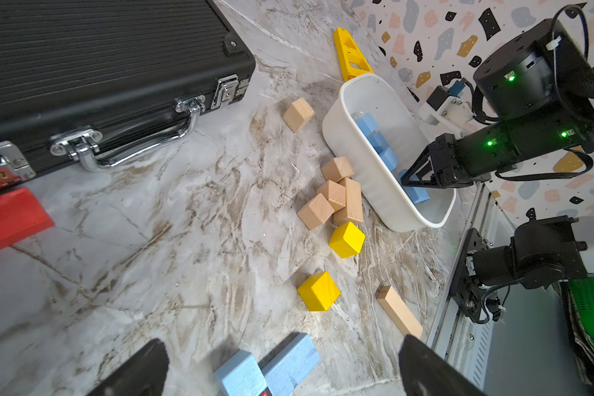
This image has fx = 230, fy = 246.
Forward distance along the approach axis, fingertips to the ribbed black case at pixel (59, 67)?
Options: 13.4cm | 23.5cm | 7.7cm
13.4cm
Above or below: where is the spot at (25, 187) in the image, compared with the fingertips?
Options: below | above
above
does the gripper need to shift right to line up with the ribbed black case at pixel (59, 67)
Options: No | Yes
No
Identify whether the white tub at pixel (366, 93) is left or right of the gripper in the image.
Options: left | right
right
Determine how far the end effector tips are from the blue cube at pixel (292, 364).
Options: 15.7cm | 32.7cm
15.7cm
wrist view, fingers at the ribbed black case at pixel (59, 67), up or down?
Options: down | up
up
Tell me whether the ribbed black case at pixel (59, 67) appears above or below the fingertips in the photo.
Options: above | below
above
